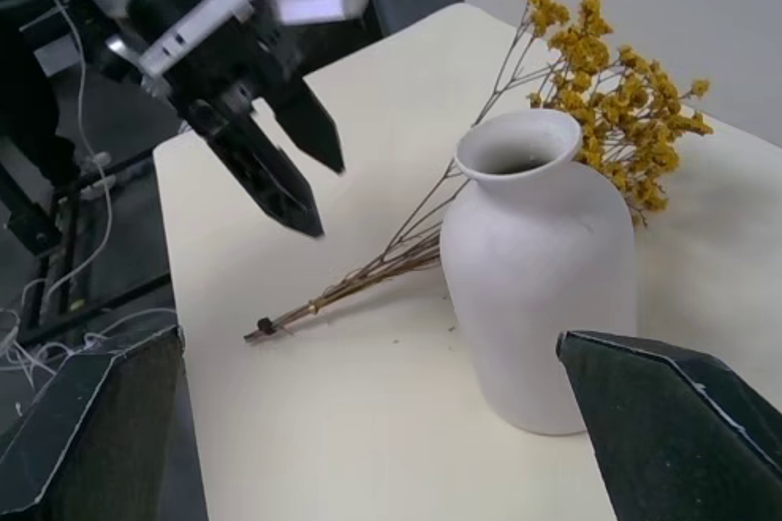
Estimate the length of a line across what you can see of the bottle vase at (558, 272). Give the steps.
True span ≈ 7.6 cm
Edges: (444, 272), (635, 272)
Span in the image = 635 − 444 = 191 px
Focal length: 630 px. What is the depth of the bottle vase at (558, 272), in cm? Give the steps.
Depth = focal length × true span / span in the image = 630 × 7.6 / 191 = 25.1 cm
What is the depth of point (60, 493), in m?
0.06
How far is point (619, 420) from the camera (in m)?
0.09
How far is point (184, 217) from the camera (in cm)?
56.5
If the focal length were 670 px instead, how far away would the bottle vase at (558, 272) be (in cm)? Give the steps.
Depth = focal length × true span / span in the image = 670 × 7.6 / 191 = 26.7 cm
